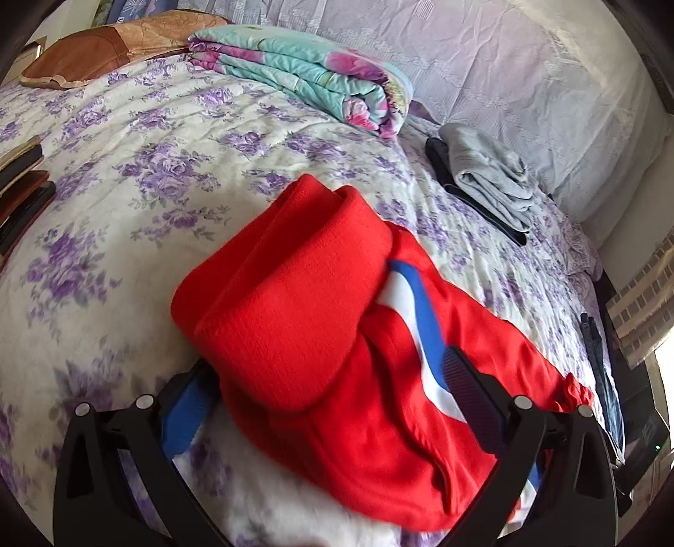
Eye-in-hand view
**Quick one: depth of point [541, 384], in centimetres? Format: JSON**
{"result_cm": 18.4}

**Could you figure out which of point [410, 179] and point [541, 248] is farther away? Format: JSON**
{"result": "point [541, 248]"}

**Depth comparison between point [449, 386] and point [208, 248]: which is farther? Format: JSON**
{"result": "point [208, 248]"}

